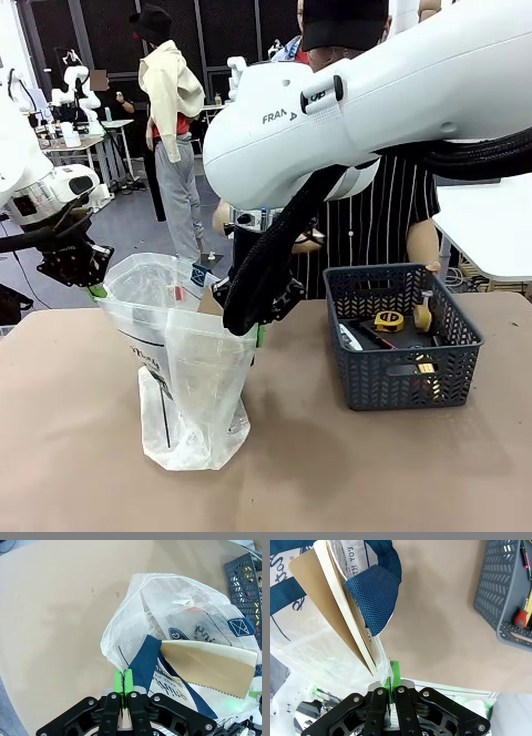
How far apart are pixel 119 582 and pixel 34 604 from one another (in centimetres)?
21.2

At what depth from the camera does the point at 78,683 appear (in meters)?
0.344

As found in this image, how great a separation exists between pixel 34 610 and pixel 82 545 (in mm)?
195

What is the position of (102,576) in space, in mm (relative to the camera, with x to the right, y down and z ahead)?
(-66, -149, 319)

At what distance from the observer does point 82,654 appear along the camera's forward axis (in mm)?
337

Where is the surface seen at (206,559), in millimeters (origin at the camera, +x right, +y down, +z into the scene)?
(227, -241, 359)

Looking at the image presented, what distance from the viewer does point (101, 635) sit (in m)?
0.338

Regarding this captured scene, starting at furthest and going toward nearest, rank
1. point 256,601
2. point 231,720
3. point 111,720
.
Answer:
point 231,720 → point 256,601 → point 111,720

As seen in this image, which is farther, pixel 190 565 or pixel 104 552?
pixel 190 565

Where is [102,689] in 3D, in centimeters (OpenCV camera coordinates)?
(-7.2, 12.4, 35.7)

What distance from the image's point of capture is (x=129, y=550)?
320 mm

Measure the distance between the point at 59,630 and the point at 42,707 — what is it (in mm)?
225

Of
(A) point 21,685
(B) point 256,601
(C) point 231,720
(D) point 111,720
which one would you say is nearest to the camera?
(D) point 111,720

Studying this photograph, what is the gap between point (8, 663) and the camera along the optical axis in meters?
0.299

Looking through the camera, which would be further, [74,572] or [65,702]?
[65,702]

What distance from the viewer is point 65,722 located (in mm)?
79

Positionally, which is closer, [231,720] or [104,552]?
[104,552]

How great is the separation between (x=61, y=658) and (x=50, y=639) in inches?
2.10

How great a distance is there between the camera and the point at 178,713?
3.39 inches

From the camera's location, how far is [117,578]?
0.326 metres

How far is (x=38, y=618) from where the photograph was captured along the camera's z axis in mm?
304

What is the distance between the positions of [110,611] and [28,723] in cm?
42.3

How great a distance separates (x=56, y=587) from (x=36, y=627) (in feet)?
0.351
